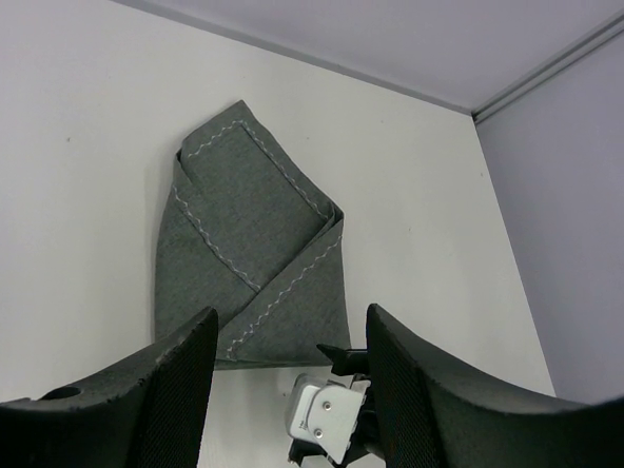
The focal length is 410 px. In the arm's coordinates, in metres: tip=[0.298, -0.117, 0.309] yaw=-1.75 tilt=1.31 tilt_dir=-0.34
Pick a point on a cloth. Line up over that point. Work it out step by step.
Cloth: at (250, 237)
Going straight down, the gripper lands at: (130, 379)
Error right in the picture ≈ 0.116 m
Error up in the picture ≈ 0.172 m
Picture right, in the arm's axes = (cos(yaw), sin(yaw)) = (cos(-1.75), sin(-1.75)) = (-0.178, -0.984)
Picture up, in the arm's axes = (-sin(yaw), cos(yaw)) = (0.984, -0.178)
Move = error right * picture right + error up * picture up = 0.116 * (-0.178, -0.984) + 0.172 * (0.984, -0.178) = (0.149, -0.145) m
Target = tip + move = (0.298, -0.117) + (0.149, -0.145) = (0.447, -0.262) m
Distance to move = sqrt(0.149^2 + (-0.145)^2) = 0.208 m
Already lined up (within 0.02 m)? 0.208 >= 0.02, so no
